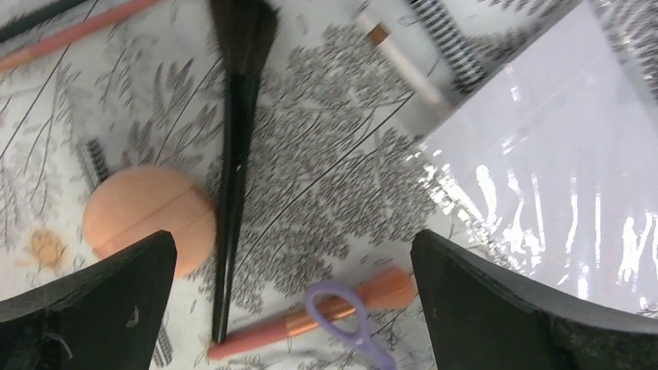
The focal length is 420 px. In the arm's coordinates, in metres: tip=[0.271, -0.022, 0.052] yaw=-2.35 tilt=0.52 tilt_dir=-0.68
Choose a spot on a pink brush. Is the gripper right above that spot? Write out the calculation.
Pink brush: pixel (277, 330)
Going straight down, the gripper lands at: (300, 190)
Gap right in the image ≈ -0.012 m
Gap up in the image ≈ -0.078 m
Image right, in the arm's axes = (cos(yaw), sin(yaw)) = (cos(-2.35), sin(-2.35)) = (-0.703, -0.711)
Image up, in the arm's axes = (-sin(yaw), cos(yaw)) = (0.711, -0.703)
Move = gap right · image right + gap up · image up = -0.012 · (-0.703, -0.711) + (-0.078) · (0.711, -0.703) = (-0.047, 0.063) m
Goal = tip + move = (0.271, -0.022) + (-0.047, 0.063) = (0.224, 0.041) m
Length of the move = √((-0.047)² + 0.063²) = 0.079 m
Lined up (within 0.02 m)? 0.079 ≥ 0.02, so no
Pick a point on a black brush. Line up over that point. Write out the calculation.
Black brush: pixel (236, 126)
Going straight down, the gripper lands at: (300, 190)
Gap right in the image ≈ -0.026 m
Gap up in the image ≈ 0.032 m
Image right, in the arm's axes = (cos(yaw), sin(yaw)) = (cos(-2.35), sin(-2.35)) = (-0.703, -0.711)
Image up, in the arm's axes = (-sin(yaw), cos(yaw)) = (0.711, -0.703)
Move = gap right · image right + gap up · image up = -0.026 · (-0.703, -0.711) + 0.032 · (0.711, -0.703) = (0.041, -0.004) m
Goal = tip + move = (0.271, -0.022) + (0.041, -0.004) = (0.312, -0.026) m
Length of the move = √(0.041² + (-0.004)²) = 0.041 m
Lined up already (within 0.02 m)? 0.041 ≥ 0.02, so no
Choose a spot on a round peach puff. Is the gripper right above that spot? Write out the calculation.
Round peach puff: pixel (148, 218)
Going straight down, the gripper lands at: (300, 190)
Gap right in the image ≈ -0.067 m
Gap up in the image ≈ -0.007 m
Image right, in the arm's axes = (cos(yaw), sin(yaw)) = (cos(-2.35), sin(-2.35)) = (-0.703, -0.711)
Image up, in the arm's axes = (-sin(yaw), cos(yaw)) = (0.711, -0.703)
Move = gap right · image right + gap up · image up = -0.067 · (-0.703, -0.711) + (-0.007) · (0.711, -0.703) = (0.042, 0.053) m
Goal = tip + move = (0.271, -0.022) + (0.042, 0.053) = (0.313, 0.031) m
Length of the move = √(0.042² + 0.053²) = 0.068 m
Lined up (within 0.02 m)? 0.068 ≥ 0.02, so no
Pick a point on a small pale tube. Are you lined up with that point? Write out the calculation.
Small pale tube: pixel (404, 64)
Going straight down, the gripper lands at: (300, 190)
Gap right in the image ≈ 0.043 m
Gap up in the image ≈ 0.057 m
Image right, in the arm's axes = (cos(yaw), sin(yaw)) = (cos(-2.35), sin(-2.35)) = (-0.703, -0.711)
Image up, in the arm's axes = (-sin(yaw), cos(yaw)) = (0.711, -0.703)
Move = gap right · image right + gap up · image up = 0.043 · (-0.703, -0.711) + 0.057 · (0.711, -0.703) = (0.010, -0.071) m
Goal = tip + move = (0.271, -0.022) + (0.010, -0.071) = (0.281, -0.093) m
Length of the move = √(0.010² + (-0.071)²) = 0.072 m
Lined up (within 0.02 m)? 0.072 ≥ 0.02, so no
